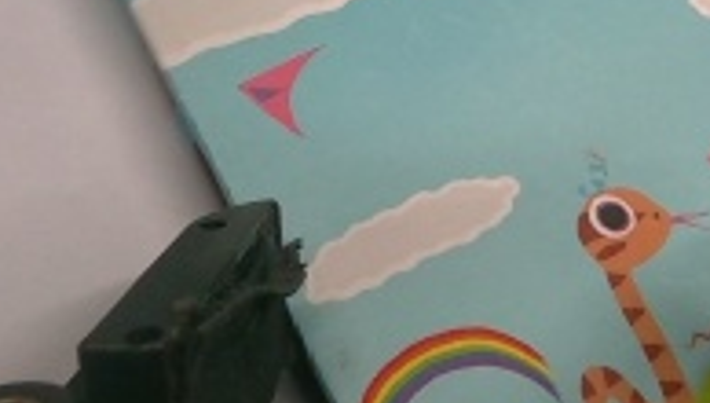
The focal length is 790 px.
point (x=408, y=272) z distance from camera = 0.093 m
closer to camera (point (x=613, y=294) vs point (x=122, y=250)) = point (x=613, y=294)
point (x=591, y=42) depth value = 0.109 m
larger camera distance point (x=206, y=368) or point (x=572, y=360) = point (x=572, y=360)
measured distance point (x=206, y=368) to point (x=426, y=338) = 0.030 m
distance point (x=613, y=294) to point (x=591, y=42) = 0.038 m
